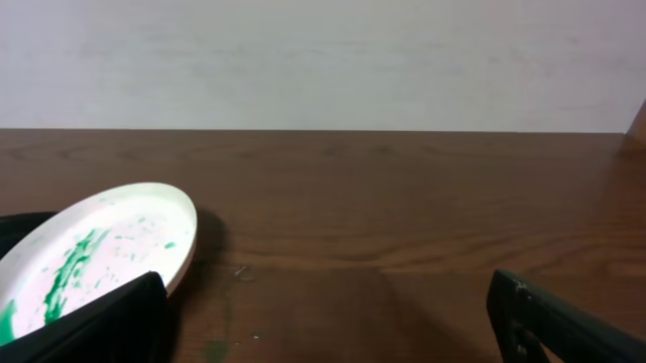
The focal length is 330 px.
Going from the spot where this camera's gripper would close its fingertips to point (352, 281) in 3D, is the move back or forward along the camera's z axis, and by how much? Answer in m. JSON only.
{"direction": "forward", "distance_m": 0.221}

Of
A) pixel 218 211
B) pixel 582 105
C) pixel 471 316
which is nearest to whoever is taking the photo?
pixel 471 316

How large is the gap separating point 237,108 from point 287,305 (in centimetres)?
43.3

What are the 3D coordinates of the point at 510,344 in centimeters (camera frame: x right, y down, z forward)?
(5.0, 4.3, 8.5)

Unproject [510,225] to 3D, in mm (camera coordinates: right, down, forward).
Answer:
(228, 54, 390)

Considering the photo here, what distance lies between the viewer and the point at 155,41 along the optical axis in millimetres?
566

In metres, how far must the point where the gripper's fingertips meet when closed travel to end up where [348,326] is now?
0.200

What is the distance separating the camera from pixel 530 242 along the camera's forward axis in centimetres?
36.3

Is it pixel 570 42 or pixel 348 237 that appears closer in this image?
pixel 348 237

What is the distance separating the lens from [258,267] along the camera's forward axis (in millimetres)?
332

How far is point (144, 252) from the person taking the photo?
0.309 metres

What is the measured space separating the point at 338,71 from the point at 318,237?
33.6cm

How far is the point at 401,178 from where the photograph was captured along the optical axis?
48.6 centimetres

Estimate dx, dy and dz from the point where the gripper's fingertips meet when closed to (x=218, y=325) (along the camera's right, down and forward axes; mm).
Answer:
(-85, 87, 180)

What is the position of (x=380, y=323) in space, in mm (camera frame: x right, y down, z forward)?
(51, 121, 276)

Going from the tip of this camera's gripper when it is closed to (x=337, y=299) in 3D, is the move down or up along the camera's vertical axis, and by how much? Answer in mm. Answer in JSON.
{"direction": "down", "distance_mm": 74}

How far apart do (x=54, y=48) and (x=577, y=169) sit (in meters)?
0.905

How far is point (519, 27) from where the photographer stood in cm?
53.8

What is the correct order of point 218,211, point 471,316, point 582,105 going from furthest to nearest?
point 582,105 → point 218,211 → point 471,316

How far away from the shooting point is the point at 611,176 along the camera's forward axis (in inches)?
19.16

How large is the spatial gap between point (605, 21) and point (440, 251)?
1.661 feet

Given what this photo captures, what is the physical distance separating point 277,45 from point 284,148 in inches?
7.00

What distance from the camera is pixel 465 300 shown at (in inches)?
11.62

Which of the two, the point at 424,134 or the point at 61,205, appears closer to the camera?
the point at 61,205

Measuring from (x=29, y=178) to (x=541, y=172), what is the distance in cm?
78.0

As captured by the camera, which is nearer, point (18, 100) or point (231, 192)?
point (231, 192)

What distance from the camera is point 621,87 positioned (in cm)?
58.0
